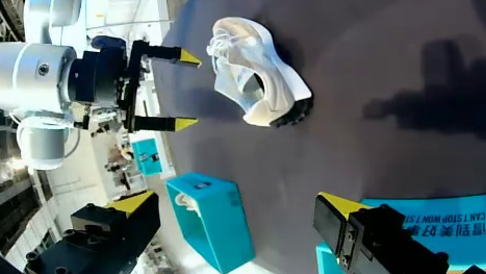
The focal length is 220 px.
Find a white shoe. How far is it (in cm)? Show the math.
Position in the image: (254, 86)
Edges: (225, 94), (278, 57)
Size in the image = √((278 − 225)² + (94 − 57)²) = 65 px
True size ≈ 12.3 cm
Distance = focal length × true size ÷ size in the image = 220 × 12.3 ÷ 65 = 41.6 cm
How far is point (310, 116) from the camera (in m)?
0.386
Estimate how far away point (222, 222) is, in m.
0.603
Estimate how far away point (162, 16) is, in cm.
280.7
